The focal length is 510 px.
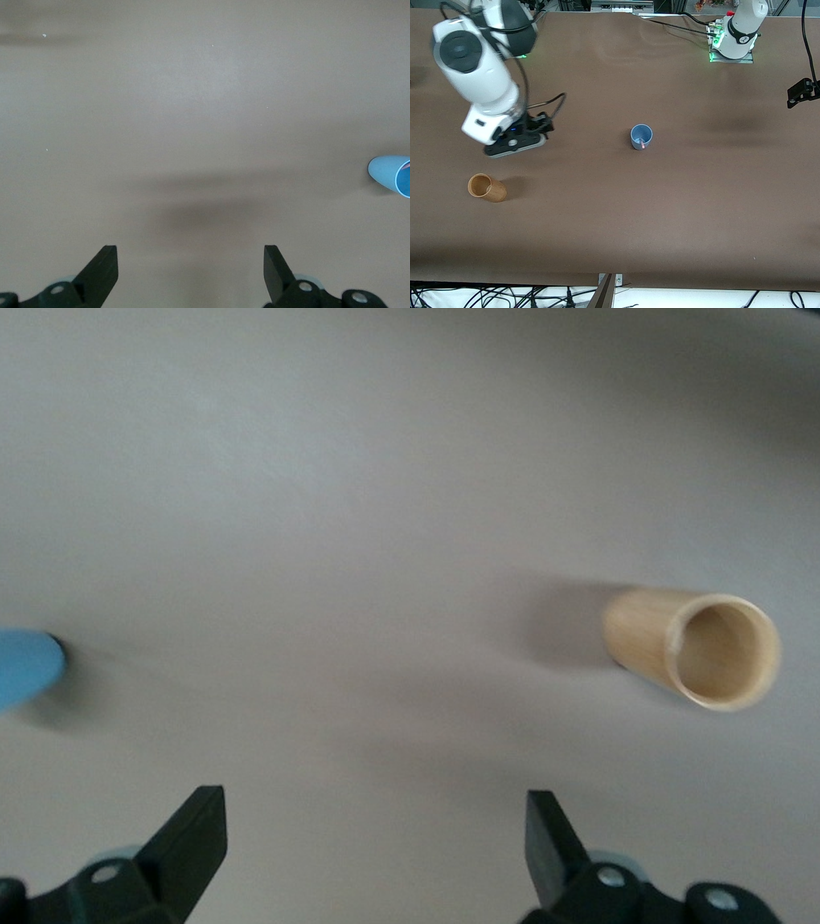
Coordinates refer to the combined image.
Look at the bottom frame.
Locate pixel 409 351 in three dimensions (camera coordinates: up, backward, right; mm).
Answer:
(238, -457, -1)

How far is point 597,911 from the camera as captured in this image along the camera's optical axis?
3.69 inches

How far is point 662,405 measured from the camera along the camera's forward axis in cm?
46.0

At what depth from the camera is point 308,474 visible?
0.471 meters

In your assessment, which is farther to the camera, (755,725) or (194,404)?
(755,725)

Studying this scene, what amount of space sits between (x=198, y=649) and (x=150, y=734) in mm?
99

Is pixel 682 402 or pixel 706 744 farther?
pixel 706 744

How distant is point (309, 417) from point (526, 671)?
1.017 ft

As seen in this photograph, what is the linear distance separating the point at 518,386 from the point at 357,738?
36.1 centimetres

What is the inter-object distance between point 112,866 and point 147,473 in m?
0.446

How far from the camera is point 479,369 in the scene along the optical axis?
45.8cm

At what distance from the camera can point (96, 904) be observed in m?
0.096

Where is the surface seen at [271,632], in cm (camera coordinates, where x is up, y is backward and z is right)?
(-1.6, -48.9, -13.1)

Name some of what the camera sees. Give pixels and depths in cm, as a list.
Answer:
- tan cup [695,645]: 44.6 cm
- blue cup [19,668]: 42.8 cm

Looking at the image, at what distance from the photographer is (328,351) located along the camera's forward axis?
0.458 meters

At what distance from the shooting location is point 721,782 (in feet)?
1.645

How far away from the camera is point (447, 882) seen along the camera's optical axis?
516 millimetres

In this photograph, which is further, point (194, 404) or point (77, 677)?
point (77, 677)
